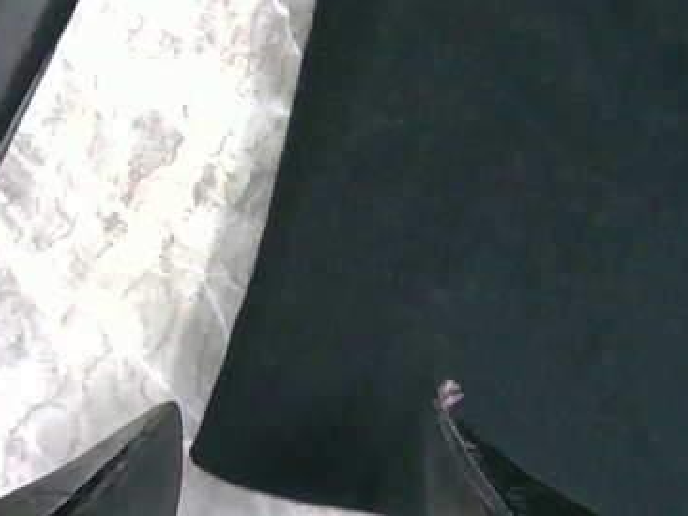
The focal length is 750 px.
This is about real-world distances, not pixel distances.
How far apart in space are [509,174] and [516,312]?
1.40 inches

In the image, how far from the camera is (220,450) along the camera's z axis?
19.0 centimetres

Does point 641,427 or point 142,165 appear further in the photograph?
point 641,427

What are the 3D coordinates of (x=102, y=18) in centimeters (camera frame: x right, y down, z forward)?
(-5.4, -5.3, 17.1)

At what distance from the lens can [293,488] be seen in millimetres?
196

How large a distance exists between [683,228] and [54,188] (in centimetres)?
15.7

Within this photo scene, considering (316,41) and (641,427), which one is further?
(641,427)

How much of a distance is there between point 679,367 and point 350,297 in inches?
3.61

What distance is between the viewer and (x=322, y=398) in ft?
0.64

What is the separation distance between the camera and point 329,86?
0.593ft

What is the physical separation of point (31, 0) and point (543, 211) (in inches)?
5.09

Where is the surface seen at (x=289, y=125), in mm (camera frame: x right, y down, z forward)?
(-13, -31, 181)

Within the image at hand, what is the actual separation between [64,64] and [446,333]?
0.11 m

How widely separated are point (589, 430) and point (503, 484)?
11.1 centimetres

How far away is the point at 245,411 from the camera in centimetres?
19.0

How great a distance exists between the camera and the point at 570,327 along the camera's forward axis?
0.654 feet

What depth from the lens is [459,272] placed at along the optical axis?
0.632 feet

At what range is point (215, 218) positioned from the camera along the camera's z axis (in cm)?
18.2

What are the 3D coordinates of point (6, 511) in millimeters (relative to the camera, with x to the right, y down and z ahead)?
(-42, 31, 89)

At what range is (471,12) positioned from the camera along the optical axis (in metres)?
0.18

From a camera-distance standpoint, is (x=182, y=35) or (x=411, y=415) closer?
(x=182, y=35)
